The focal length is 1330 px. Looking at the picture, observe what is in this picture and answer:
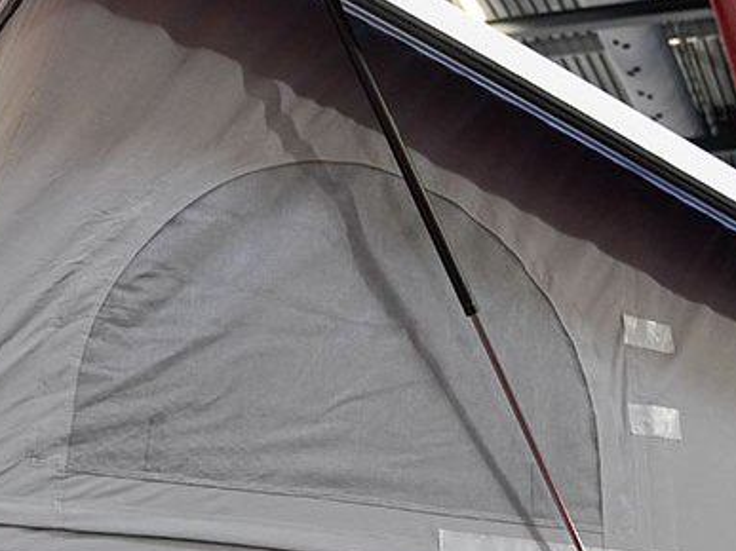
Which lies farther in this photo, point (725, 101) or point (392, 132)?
point (725, 101)

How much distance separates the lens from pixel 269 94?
159 cm

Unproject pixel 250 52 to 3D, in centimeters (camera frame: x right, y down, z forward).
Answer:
(-14, -27, 159)

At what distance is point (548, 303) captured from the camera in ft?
5.71

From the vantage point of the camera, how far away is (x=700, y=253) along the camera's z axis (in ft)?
6.17

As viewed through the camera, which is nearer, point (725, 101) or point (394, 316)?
point (394, 316)

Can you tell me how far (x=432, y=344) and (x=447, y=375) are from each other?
41 millimetres

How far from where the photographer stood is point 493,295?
1.68 metres

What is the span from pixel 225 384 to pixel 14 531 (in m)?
0.27

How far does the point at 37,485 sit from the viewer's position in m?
1.31

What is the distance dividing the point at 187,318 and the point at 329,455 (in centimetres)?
22

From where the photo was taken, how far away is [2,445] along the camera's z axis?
4.33 feet

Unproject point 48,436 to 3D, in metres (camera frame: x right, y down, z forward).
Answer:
(-0.32, 0.16, 1.34)

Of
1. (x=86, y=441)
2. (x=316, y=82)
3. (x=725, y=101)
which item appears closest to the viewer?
(x=86, y=441)

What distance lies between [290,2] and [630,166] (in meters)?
0.47

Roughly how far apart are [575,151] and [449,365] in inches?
15.1

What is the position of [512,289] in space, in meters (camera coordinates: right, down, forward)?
(0.19, 0.02, 1.71)

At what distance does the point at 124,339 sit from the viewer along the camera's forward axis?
1.40m

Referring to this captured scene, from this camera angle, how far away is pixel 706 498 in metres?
1.75

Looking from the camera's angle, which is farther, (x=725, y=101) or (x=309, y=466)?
(x=725, y=101)

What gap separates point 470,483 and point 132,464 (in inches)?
16.5

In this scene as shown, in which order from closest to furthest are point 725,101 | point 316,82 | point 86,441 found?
point 86,441 < point 316,82 < point 725,101

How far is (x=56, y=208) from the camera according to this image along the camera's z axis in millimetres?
1418
